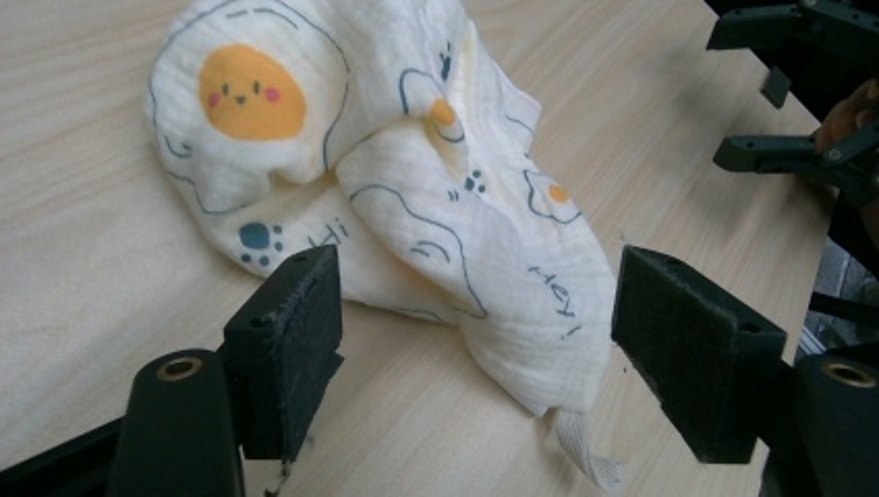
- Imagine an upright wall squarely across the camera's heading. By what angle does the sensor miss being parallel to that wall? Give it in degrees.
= 58
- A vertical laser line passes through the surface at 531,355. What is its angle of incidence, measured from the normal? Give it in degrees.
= 60
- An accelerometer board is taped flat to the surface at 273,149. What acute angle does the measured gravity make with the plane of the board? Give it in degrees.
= 71
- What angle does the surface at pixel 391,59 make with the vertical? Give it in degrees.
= 60
